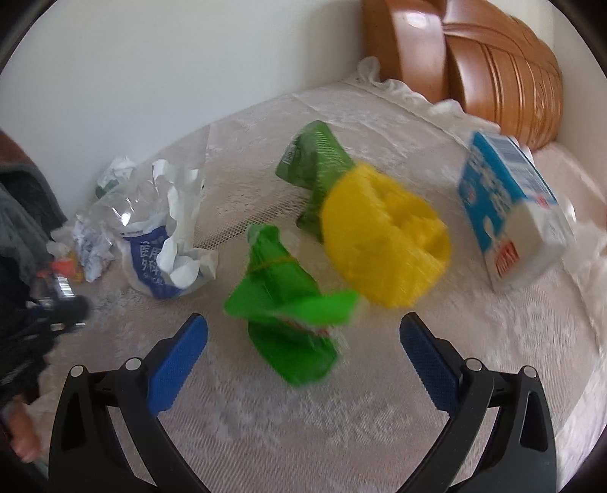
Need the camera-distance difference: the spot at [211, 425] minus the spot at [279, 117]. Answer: Around -19.0 centimetres.
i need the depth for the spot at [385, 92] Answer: Around 29.2 centimetres.
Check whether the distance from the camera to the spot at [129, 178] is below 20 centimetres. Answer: No.
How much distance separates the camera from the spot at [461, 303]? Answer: Around 12.7 centimetres.
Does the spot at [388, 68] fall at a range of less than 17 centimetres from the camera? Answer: No.
